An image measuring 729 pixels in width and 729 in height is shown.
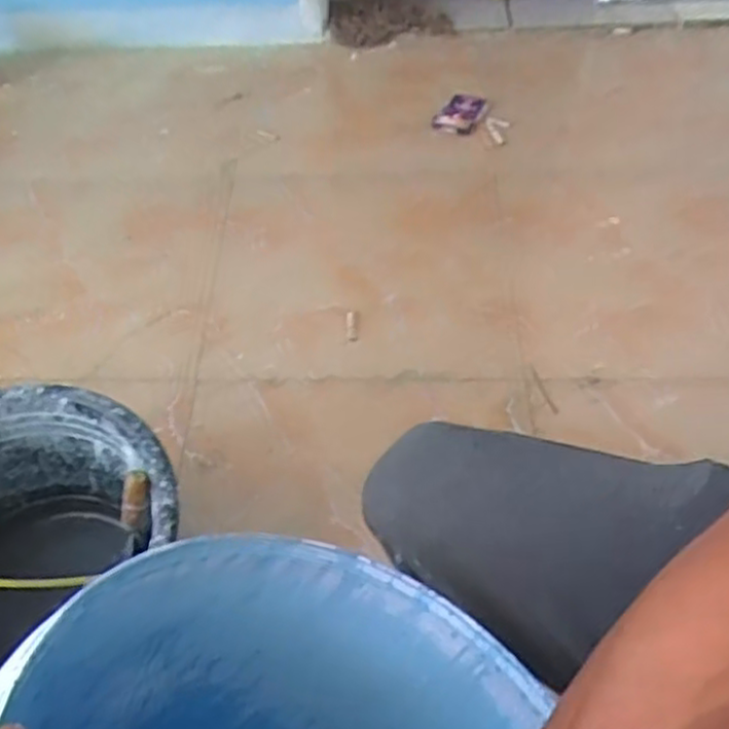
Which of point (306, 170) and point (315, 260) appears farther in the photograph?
point (306, 170)

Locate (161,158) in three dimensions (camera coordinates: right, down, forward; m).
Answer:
(-0.322, -0.327, 1.191)

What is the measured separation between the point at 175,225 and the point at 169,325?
198 millimetres

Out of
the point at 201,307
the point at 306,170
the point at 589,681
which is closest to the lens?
the point at 589,681

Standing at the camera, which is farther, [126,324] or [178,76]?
[178,76]

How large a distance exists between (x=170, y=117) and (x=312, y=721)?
1.010m

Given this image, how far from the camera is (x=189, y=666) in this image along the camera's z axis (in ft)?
1.520

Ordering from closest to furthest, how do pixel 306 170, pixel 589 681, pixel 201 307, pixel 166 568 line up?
1. pixel 589 681
2. pixel 166 568
3. pixel 201 307
4. pixel 306 170

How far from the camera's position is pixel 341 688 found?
48.7 centimetres

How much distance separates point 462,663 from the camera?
1.487 ft

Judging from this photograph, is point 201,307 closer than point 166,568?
No

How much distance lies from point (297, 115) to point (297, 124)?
0.027 metres

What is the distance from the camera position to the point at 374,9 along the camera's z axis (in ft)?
5.030

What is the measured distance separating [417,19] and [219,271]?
2.462 ft

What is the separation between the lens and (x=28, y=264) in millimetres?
1091

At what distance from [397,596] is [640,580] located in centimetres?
14.6

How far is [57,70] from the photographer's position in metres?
1.356

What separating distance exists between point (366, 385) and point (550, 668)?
1.634 ft

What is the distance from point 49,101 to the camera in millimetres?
1298

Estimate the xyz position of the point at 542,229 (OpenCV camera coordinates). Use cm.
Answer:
(25.5, -19.4, 110.7)

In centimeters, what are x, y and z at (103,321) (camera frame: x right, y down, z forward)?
(-34.8, -5.8, 99.4)

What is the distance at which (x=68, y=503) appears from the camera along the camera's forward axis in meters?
0.783

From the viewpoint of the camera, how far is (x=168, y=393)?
90.6 cm
